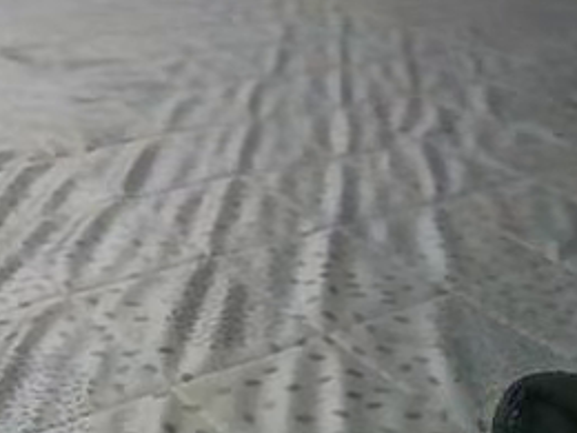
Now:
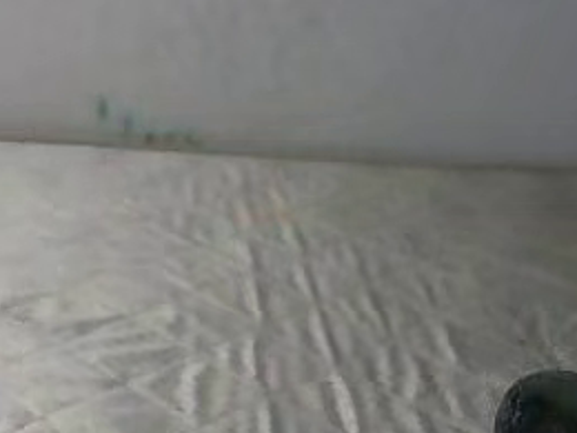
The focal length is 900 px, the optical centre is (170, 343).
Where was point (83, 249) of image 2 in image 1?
[104, 19]
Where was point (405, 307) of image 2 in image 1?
[444, 74]
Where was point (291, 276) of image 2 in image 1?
[323, 47]
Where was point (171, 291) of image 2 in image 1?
[184, 50]
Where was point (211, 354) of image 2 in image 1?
[207, 92]
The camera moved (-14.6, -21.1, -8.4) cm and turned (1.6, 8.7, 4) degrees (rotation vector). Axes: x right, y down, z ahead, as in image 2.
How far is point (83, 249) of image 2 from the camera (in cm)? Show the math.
Same point in image 1: (104, 19)
Lens distortion: small
Corrected for the turn = (104, 19) rotated by (-1.6, -8.7, -4) degrees = (-57, 50)
Disparity in y = 50 − 249 = -199 px
Pixels from centre = 50 − 343 = -293 px
Depth = (focal length × move down − pixels from centre × move ahead) / disparity = (900 × (-21.1) − (-293) × (-8.4)) / (-199) = (-18990 − 2461.2) / (-199) = -21451.2 / (-199) = 107.8 cm
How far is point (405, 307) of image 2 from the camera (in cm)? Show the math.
Same point in image 1: (444, 74)
Lens distortion: small
Corrected for the turn = (444, 74) rotated by (-1.6, -8.7, -4) degrees = (281, 96)
Disparity in y = 96 − 307 = -211 px
Pixels from centre = 96 − 343 = -247 px
Depth = (focal length × move down − pixels from centre × move ahead) / disparity = (900 × (-21.1) − (-247) × (-8.4)) / (-211) = (-18990 − 2074.8) / (-211) = -21064.8 / (-211) = 99.8 cm
